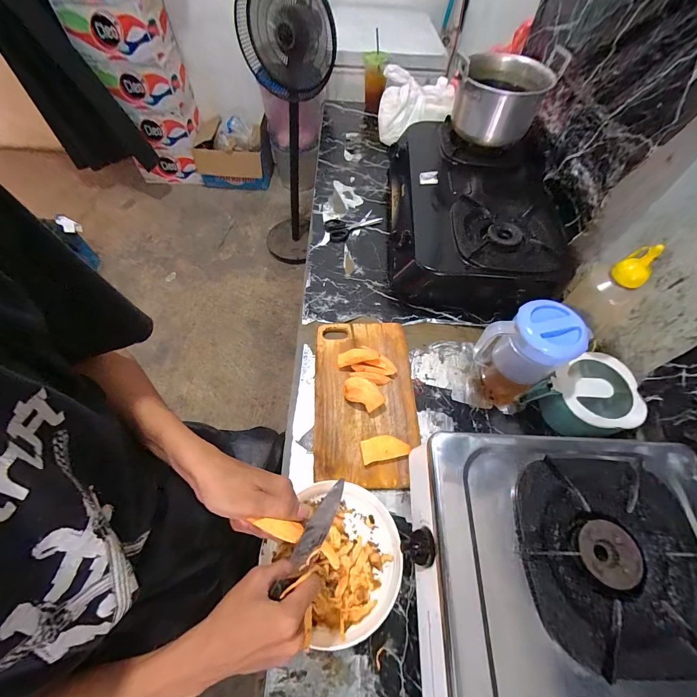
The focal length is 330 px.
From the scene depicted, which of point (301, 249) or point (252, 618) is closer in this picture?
point (252, 618)

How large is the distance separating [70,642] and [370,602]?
340 mm

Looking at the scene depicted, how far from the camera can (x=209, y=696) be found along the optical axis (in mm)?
941

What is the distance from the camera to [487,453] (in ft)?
1.465

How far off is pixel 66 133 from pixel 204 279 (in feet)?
2.947

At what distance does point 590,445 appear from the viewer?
0.463 metres

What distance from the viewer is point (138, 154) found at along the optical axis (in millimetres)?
1643

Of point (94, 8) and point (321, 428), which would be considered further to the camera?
point (94, 8)

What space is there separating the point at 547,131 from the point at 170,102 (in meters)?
1.698

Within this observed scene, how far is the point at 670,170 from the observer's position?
0.526m

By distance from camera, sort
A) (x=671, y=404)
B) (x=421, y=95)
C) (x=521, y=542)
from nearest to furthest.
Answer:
1. (x=521, y=542)
2. (x=671, y=404)
3. (x=421, y=95)

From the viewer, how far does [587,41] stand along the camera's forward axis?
2.226 feet

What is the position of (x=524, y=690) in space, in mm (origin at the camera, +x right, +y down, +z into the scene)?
(176, 343, 331)

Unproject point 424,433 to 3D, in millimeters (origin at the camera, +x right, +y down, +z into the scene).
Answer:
(135, 151, 584)

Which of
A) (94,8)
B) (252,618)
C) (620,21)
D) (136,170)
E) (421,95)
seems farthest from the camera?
(136,170)

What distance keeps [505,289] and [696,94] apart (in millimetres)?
358

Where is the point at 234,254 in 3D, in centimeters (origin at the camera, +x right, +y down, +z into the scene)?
(-60.7, -49.9, 175.0)

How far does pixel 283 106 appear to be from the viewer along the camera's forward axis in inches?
60.53

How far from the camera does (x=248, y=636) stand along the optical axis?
294 millimetres

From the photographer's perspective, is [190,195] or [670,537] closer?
[670,537]

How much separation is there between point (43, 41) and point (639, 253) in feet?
6.913

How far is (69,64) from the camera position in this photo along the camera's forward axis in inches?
53.92

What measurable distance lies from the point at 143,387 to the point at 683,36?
90.8cm
